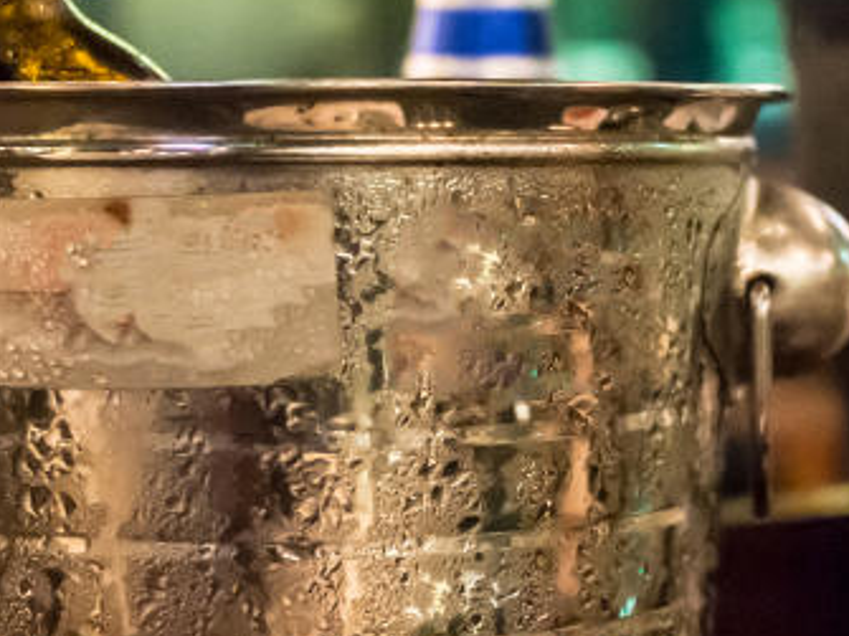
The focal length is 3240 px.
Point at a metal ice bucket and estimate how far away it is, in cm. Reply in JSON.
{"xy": [282, 439], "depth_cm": 57.7}
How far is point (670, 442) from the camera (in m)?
0.620
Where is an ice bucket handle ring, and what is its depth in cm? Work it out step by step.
Pixel: (791, 302)
Opposite edges: (761, 515), (804, 191)
Span in the image = √((804 - 761)² + (515 - 191)²) = 327 px
Real span ≈ 6.6 cm
Depth = focal length × real span / span in the image = 3240 × 6.6 / 327 = 65.4 cm
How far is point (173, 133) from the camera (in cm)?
57.0
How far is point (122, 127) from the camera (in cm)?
57.1
